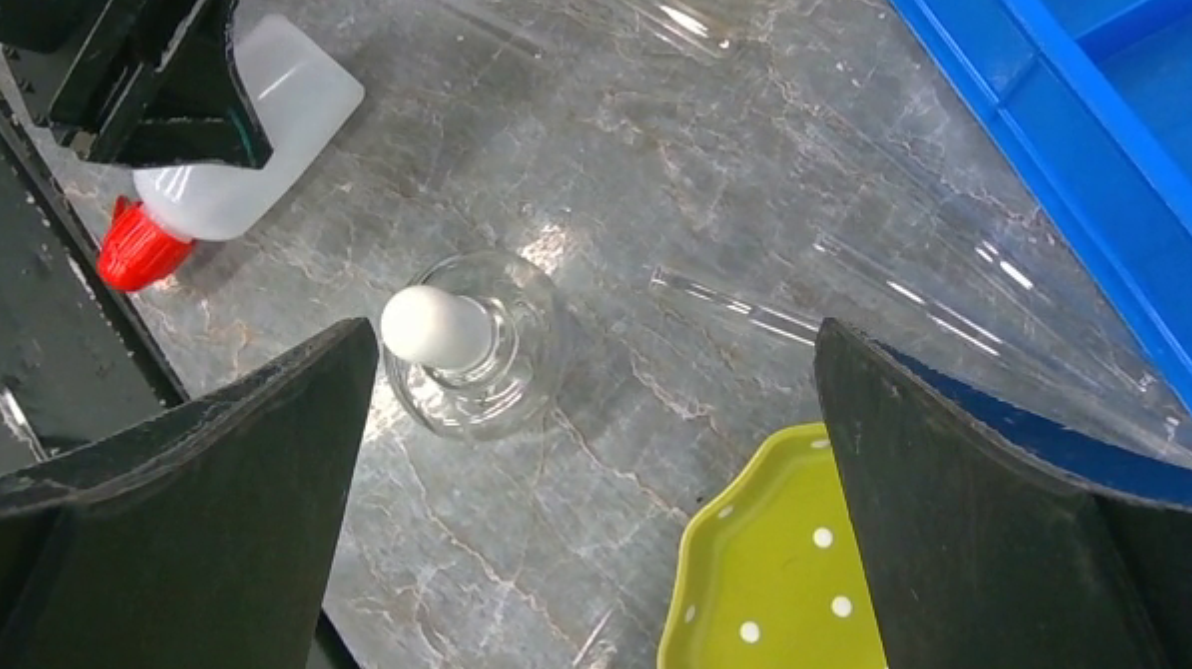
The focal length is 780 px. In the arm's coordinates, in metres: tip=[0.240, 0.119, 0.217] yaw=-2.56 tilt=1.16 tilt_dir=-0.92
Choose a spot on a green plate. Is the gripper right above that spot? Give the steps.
Green plate: pixel (773, 628)
Going straight down, the gripper lands at: (669, 416)
Offset right in the image ≈ 0.040 m
Offset up in the image ≈ -0.084 m
Image right, in the arm's axes = (cos(yaw), sin(yaw)) = (cos(-2.56), sin(-2.56)) = (-0.836, -0.549)
Image up, in the arm's axes = (-sin(yaw), cos(yaw)) = (0.549, -0.836)
Move = offset right × image right + offset up × image up = 0.040 × (-0.836, -0.549) + (-0.084) × (0.549, -0.836) = (-0.080, 0.048) m
New position = tip + move = (0.240, 0.119) + (-0.080, 0.048) = (0.160, 0.167) m
Length of the move = √((-0.080)² + 0.048²) = 0.093 m
Lined up (within 0.02 m)? 0.093 ≥ 0.02, so no
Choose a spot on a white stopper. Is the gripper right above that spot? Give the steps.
White stopper: pixel (436, 328)
Going straight down, the gripper lands at: (669, 416)
Offset right in the image ≈ -0.069 m
Offset up in the image ≈ 0.023 m
Image right, in the arm's axes = (cos(yaw), sin(yaw)) = (cos(-2.56), sin(-2.56)) = (-0.836, -0.549)
Image up, in the arm's axes = (-sin(yaw), cos(yaw)) = (0.549, -0.836)
Move = offset right × image right + offset up × image up = -0.069 × (-0.836, -0.549) + 0.023 × (0.549, -0.836) = (0.070, 0.019) m
New position = tip + move = (0.240, 0.119) + (0.070, 0.019) = (0.310, 0.138) m
Length of the move = √(0.070² + 0.019²) = 0.073 m
Lined up (within 0.02 m)? 0.073 ≥ 0.02, so no
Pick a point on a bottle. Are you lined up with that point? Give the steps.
Bottle: pixel (302, 92)
Going straight down, the gripper lands at: (669, 416)
Offset right in the image ≈ -0.175 m
Offset up in the image ≈ 0.157 m
Image right, in the arm's axes = (cos(yaw), sin(yaw)) = (cos(-2.56), sin(-2.56)) = (-0.836, -0.549)
Image up, in the arm's axes = (-sin(yaw), cos(yaw)) = (0.549, -0.836)
Move = offset right × image right + offset up × image up = -0.175 × (-0.836, -0.549) + 0.157 × (0.549, -0.836) = (0.232, -0.035) m
New position = tip + move = (0.240, 0.119) + (0.232, -0.035) = (0.472, 0.084) m
Length of the move = √(0.232² + (-0.035)²) = 0.235 m
Lined up (within 0.02 m)? 0.235 ≥ 0.02, so no
